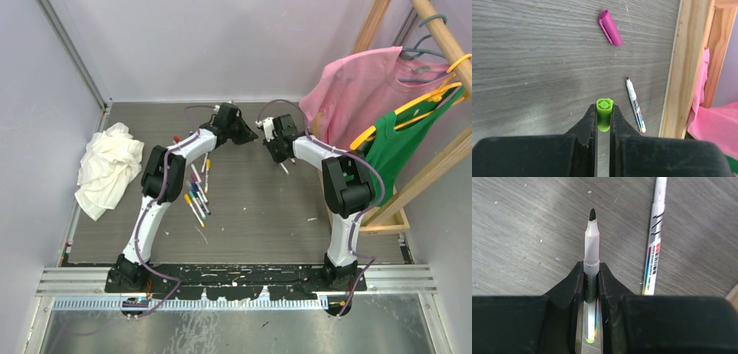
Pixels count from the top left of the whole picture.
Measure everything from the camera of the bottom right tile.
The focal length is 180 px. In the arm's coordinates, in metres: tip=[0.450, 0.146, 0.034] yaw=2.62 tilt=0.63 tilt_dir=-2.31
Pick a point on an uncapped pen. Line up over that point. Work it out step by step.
Uncapped pen: pixel (591, 239)
Where the gripper would land: (591, 265)
Offset right in the picture: about -0.004 m
Offset up in the picture: about 0.029 m
Picture right, in the arm's axes = (cos(yaw), sin(yaw)) = (cos(2.62), sin(2.62)) = (-0.867, 0.498)
Picture up, in the arm's axes = (-sin(yaw), cos(yaw)) = (-0.498, -0.867)
Move = offset right * picture right + offset up * picture up = -0.004 * (-0.867, 0.498) + 0.029 * (-0.498, -0.867) = (-0.011, -0.027) m
Goal = tip + move = (0.450, 0.146) + (-0.011, -0.027) = (0.439, 0.119) m
Length of the move = sqrt((-0.011)^2 + (-0.027)^2) = 0.029 m
Lined up before the move (within 0.02 m)? 0.029 >= 0.02, so no
